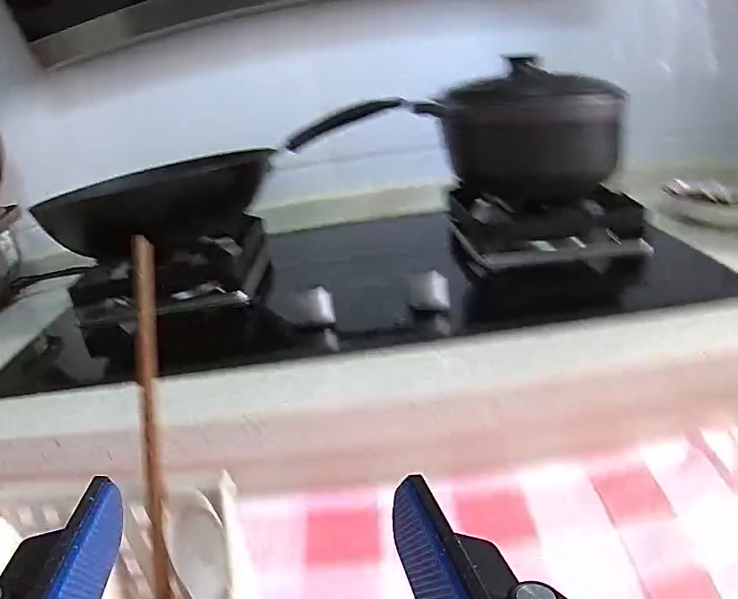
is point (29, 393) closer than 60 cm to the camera Yes.
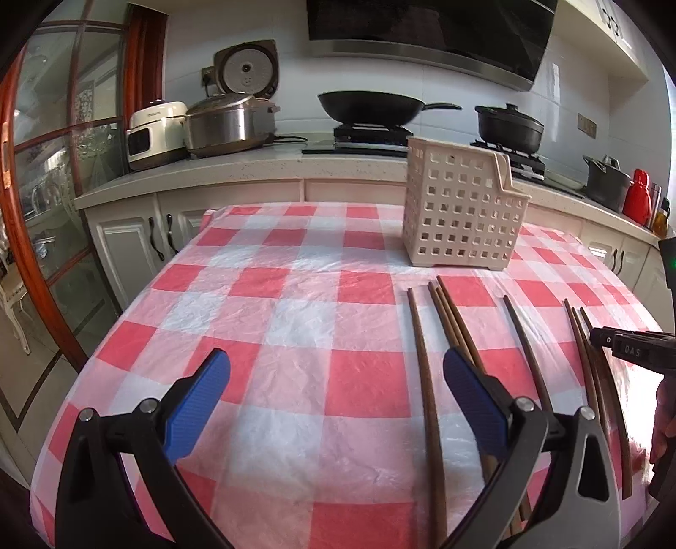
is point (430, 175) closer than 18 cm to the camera No.
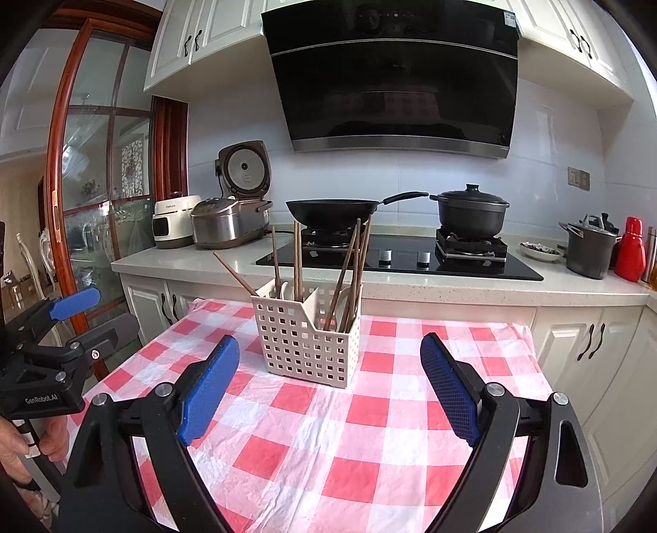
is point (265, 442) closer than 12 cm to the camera No.
